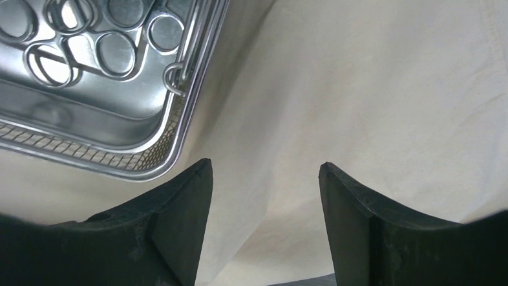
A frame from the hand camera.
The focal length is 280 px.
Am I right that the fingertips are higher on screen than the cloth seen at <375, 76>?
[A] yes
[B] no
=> B
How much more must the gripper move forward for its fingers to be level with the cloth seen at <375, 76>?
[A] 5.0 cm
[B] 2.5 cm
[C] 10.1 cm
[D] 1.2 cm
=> C
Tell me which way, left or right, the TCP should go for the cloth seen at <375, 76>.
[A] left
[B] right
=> B
